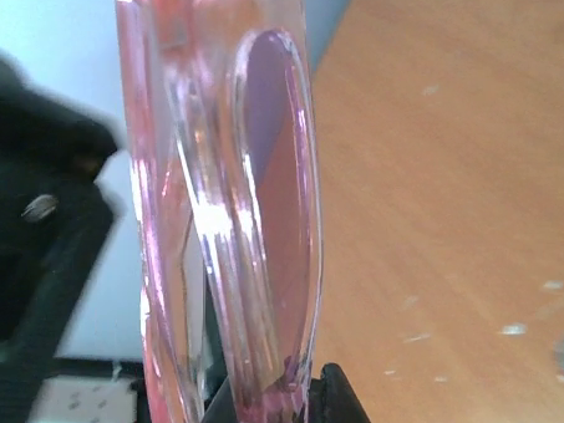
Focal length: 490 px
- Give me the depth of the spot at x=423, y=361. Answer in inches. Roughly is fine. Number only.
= 15
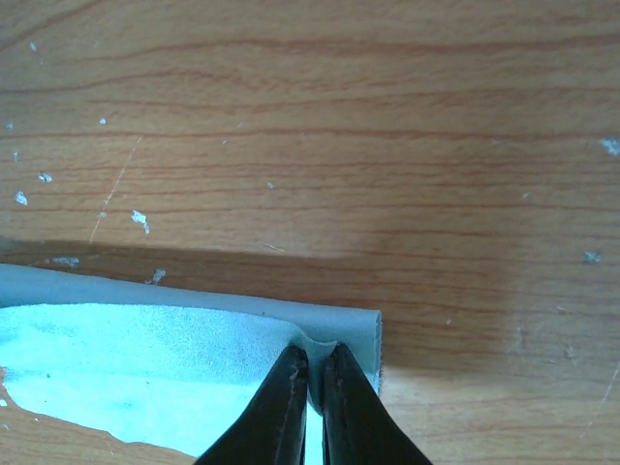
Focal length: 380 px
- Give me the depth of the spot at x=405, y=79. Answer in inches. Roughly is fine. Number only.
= 3
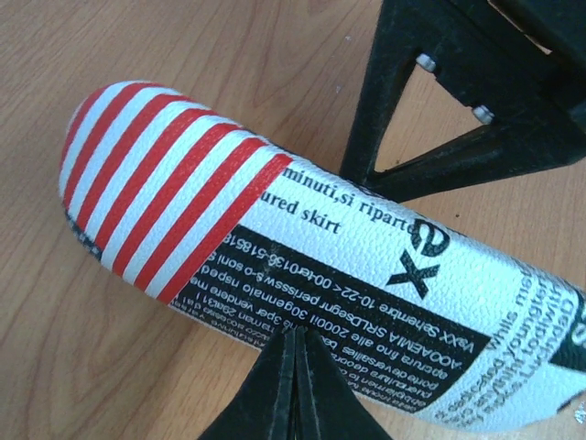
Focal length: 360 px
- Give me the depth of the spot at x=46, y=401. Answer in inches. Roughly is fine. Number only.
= 5
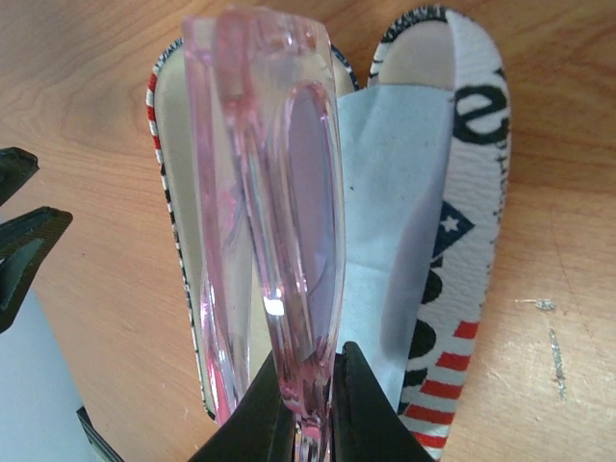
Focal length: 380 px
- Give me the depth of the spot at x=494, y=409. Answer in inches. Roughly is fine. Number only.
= 5
